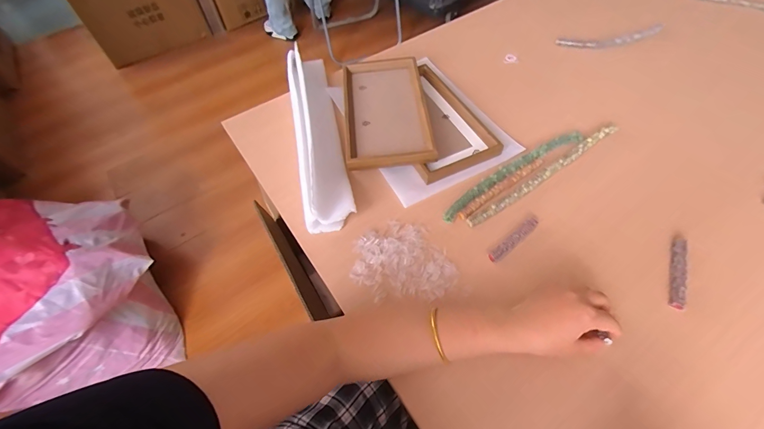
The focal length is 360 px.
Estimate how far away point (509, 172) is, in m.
0.585
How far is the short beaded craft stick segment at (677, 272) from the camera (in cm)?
48.4
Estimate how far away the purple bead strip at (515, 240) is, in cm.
52.4
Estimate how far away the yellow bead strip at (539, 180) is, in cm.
58.6
